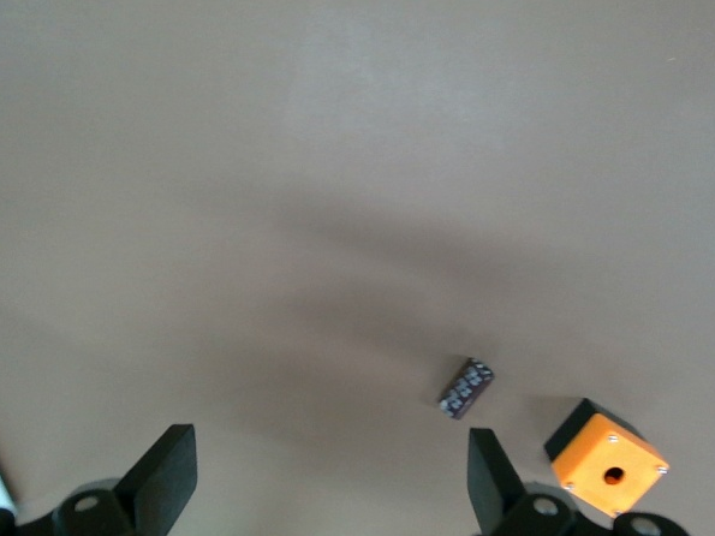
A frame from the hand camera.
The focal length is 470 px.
What distance separates the spot at (270, 341) from the camera in cm? Round it.

51 centimetres.

how far away is the spot at (502, 109) from the camera in this shot
Give it in cm. Round it.

43 centimetres.

Is the spot at (4, 441) nearer the camera than the spot at (96, 506), or is it the reverse?

The spot at (96, 506).

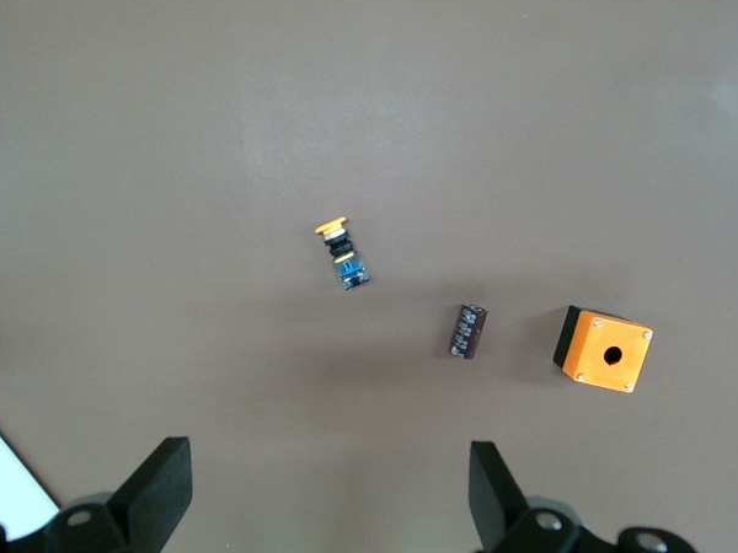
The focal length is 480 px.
What distance separates the spot at (530, 90) from the camera in cm? Round it.

54 centimetres.

how far away is the spot at (710, 75) from the camera in this shot
Give it in cm. Round it.

54 centimetres.

